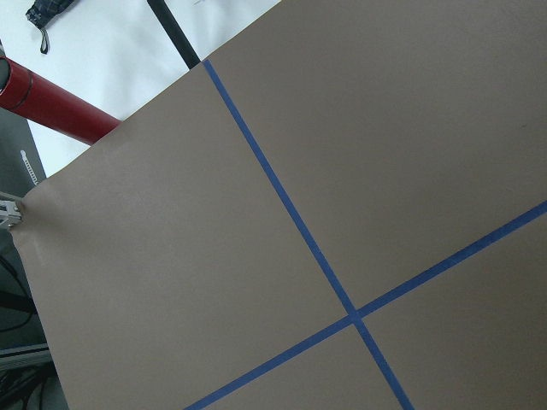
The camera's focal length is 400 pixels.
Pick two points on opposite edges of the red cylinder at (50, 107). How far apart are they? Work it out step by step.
Actual span ≈ 6.0 cm
Opposite edges: (41, 124), (61, 88)
Span in pixels = sqrt((61 - 41)^2 + (124 - 88)^2) = 41 px
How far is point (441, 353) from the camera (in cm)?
40.3
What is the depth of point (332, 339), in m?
0.440
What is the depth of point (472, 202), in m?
0.420
